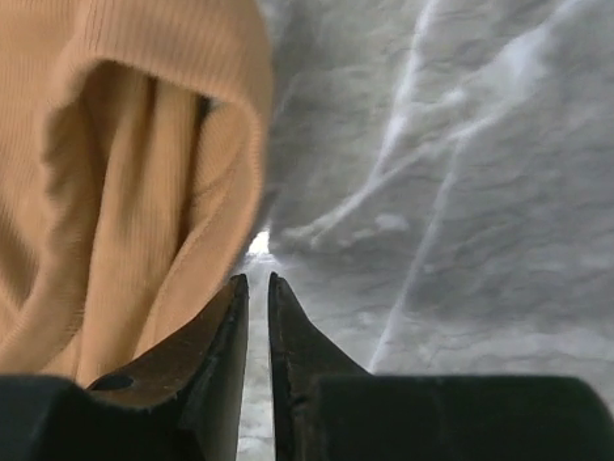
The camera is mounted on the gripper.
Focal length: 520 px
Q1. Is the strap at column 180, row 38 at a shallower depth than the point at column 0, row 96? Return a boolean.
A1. True

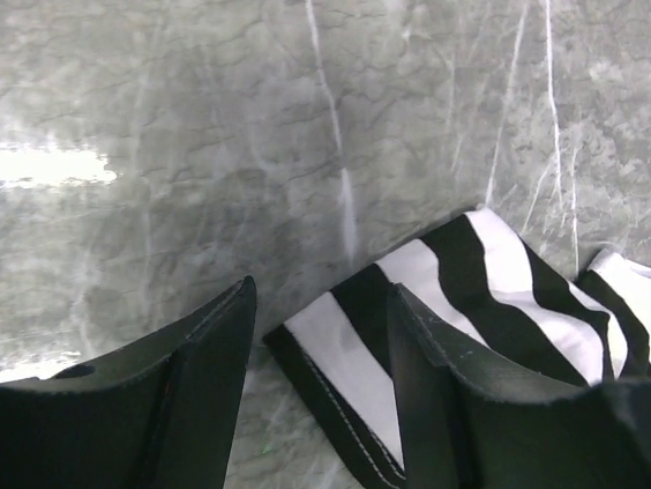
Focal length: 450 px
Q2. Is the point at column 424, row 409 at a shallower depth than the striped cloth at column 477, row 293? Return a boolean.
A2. True

